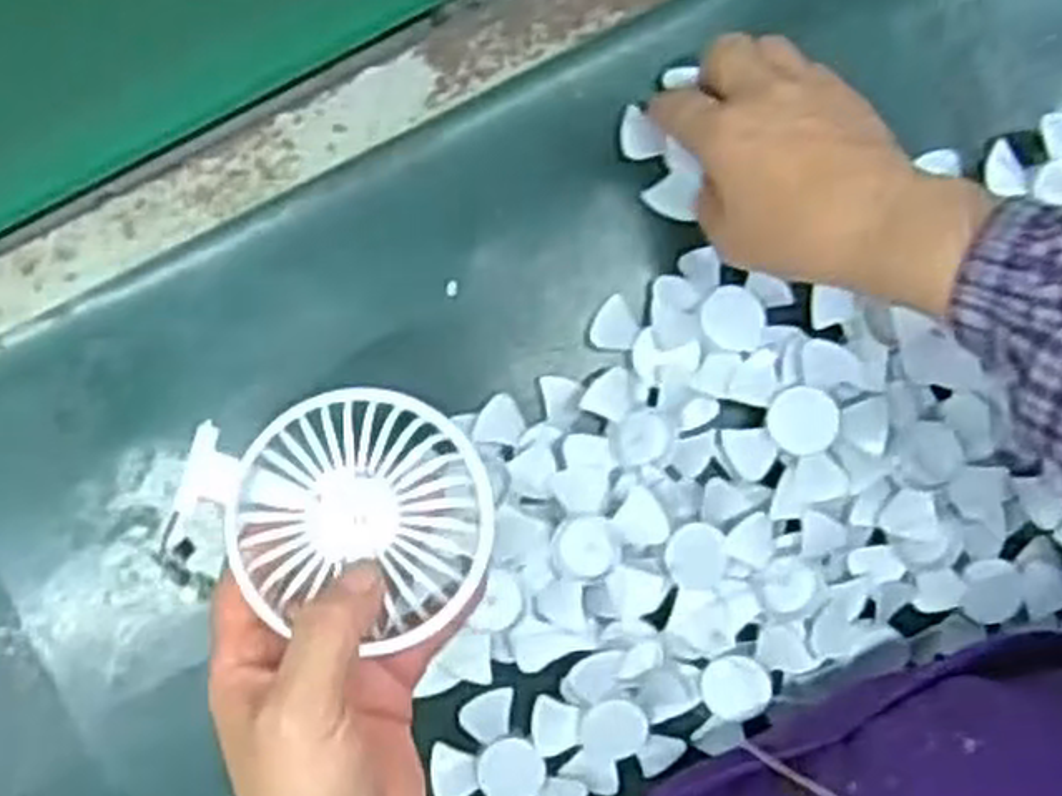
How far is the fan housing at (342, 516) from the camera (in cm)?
43.5
